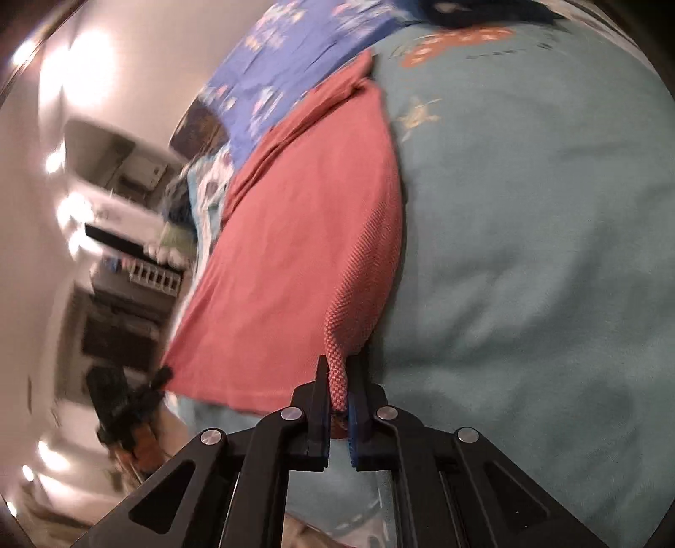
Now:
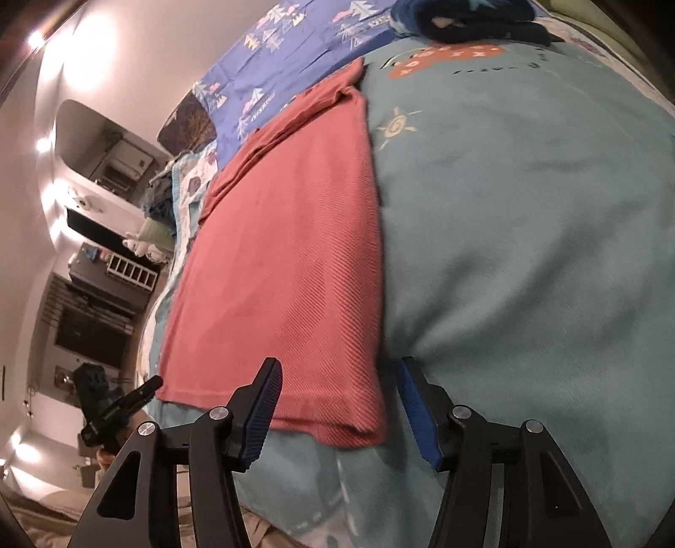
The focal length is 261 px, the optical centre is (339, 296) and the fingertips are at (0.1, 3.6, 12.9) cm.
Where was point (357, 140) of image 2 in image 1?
[379, 131]
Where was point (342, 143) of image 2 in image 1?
[363, 136]
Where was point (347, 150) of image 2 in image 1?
[370, 142]
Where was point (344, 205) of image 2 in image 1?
[372, 200]
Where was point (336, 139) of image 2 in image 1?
[356, 132]
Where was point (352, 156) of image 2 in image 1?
[376, 148]
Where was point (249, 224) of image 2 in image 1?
[273, 225]
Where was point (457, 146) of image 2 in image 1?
[483, 134]
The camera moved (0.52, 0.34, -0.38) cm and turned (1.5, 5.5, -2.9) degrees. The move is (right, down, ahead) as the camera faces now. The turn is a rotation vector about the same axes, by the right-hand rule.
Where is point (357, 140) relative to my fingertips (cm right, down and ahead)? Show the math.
Same point in image 1: (379, 131)
Lens distortion: too large to triangulate
Estimated depth ≈ 18.4 cm
Right of the camera ≈ 1.5 cm
Down from the camera ≈ -12.7 cm
From the fingertips = (right, down, depth) − fingertips = (1.5, -12.7, 18.4) − (0.1, 3.6, 12.9) = (1.4, -16.3, 5.5) cm
Between the fingers? no
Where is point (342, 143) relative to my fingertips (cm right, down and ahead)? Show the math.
Same point in image 1: (363, 136)
Lens distortion: too large to triangulate
Estimated depth ≈ 19.6 cm
Right of the camera ≈ 0.3 cm
Down from the camera ≈ -13.1 cm
From the fingertips = (right, down, depth) − fingertips = (0.3, -13.1, 19.6) − (0.1, 3.6, 12.9) = (0.2, -16.7, 6.7) cm
Between the fingers? no
